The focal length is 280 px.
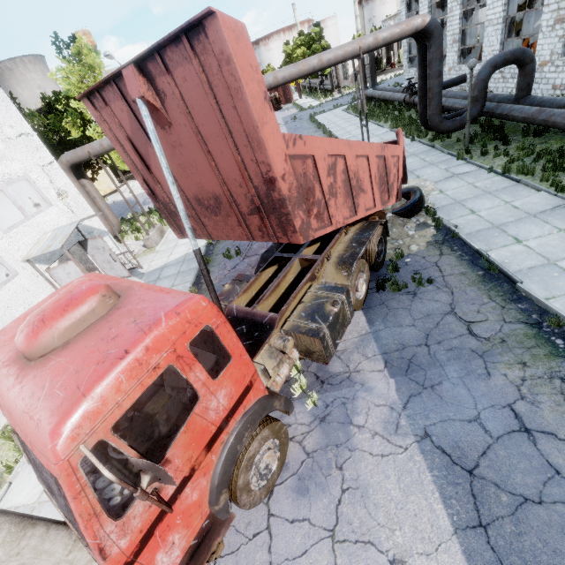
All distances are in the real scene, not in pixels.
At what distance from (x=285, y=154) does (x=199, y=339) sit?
2.90m

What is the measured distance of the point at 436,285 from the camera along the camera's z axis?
7.09m

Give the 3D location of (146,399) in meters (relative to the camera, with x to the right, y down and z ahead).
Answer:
(-2.08, 1.79, 4.32)

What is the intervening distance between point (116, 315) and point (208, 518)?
8.66ft

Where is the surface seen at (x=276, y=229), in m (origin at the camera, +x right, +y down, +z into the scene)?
(-0.09, -0.80, 4.26)

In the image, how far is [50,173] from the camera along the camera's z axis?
1181cm

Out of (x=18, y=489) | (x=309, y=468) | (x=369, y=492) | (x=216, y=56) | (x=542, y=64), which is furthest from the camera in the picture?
(x=542, y=64)

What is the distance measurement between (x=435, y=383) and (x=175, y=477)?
4.57 meters

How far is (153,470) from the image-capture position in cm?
220

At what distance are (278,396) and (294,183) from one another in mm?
3108

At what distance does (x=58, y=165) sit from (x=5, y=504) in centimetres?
1233

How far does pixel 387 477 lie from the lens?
14.3 ft

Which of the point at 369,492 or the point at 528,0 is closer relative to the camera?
the point at 369,492

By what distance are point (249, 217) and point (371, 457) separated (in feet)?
14.2

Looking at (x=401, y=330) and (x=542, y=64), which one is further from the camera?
(x=542, y=64)

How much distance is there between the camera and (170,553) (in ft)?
9.70

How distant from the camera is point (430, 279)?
23.3ft

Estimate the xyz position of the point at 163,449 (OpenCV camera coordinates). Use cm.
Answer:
(-155, 218, 369)

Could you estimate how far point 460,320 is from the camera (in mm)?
6090

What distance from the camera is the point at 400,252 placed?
333 inches

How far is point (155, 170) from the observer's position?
4.71 meters

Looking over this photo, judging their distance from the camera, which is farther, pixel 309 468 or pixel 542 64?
pixel 542 64

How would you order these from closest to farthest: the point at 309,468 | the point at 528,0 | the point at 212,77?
1. the point at 212,77
2. the point at 309,468
3. the point at 528,0
